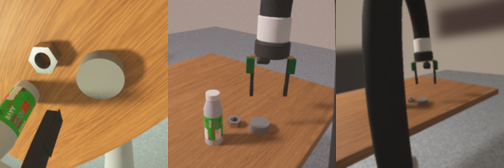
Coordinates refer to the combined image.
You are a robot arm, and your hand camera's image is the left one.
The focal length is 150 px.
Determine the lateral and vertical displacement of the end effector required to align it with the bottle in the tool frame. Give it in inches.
4.6 inches to the left / 1.6 inches down
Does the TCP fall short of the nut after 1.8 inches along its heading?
Yes
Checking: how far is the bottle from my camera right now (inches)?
4.9 inches
